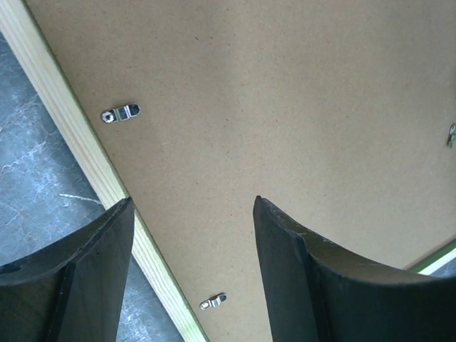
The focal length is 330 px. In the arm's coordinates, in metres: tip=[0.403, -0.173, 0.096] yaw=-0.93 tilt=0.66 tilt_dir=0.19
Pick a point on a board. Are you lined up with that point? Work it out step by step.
Board: pixel (302, 61)
Spot straight below the gripper: (159, 161)
Gap right in the picture ≈ 0.106 m
Gap up in the picture ≈ 0.065 m
Picture right, in the arm's axes = (cos(yaw), sin(yaw)) = (cos(-0.93), sin(-0.93)) = (0.598, -0.802)
Picture up, in the arm's axes = (-sin(yaw), cos(yaw)) = (0.802, 0.598)
Move = gap right × picture right + gap up × picture up = 0.106 × (0.598, -0.802) + 0.065 × (0.802, 0.598) = (0.116, -0.046) m
Goal = tip + move = (0.403, -0.173) + (0.116, -0.046) = (0.519, -0.219) m
Distance to move = √(0.116² + (-0.046)²) = 0.125 m
Lined up (within 0.02 m)? 0.125 ≥ 0.02, so no
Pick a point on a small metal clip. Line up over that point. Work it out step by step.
Small metal clip: pixel (216, 299)
Spot straight below the gripper: (159, 161)
Gap right in the picture ≈ 0.045 m
Gap up in the picture ≈ -0.127 m
Picture right, in the arm's axes = (cos(yaw), sin(yaw)) = (cos(-0.93), sin(-0.93)) = (0.598, -0.802)
Picture up, in the arm's axes = (-sin(yaw), cos(yaw)) = (0.802, 0.598)
Move = gap right × picture right + gap up × picture up = 0.045 × (0.598, -0.802) + (-0.127) × (0.802, 0.598) = (-0.075, -0.112) m
Goal = tip + move = (0.403, -0.173) + (-0.075, -0.112) = (0.328, -0.285) m
Distance to move = √((-0.075)² + (-0.112)²) = 0.135 m
Already lined up (within 0.02 m)? 0.135 ≥ 0.02, so no
